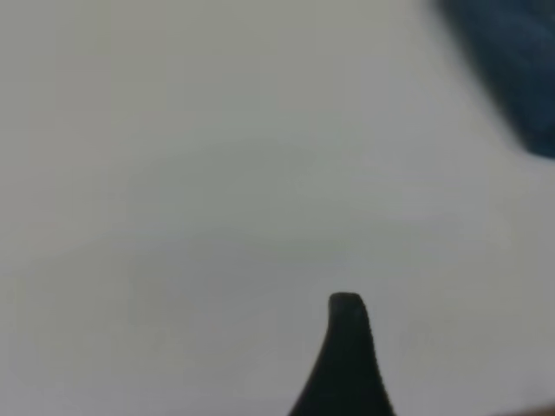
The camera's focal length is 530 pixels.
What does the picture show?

A blurry view of a plain, pale surface with a dark blue item at the top right and a dark, tapered gripper finger at the bottom.

What distance is pixel <43, 356> from the camera at? Round it.

Close to 40 centimeters.

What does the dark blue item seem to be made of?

It looks like it is made of fabric.

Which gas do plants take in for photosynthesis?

Carbon dioxide

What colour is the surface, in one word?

Grey

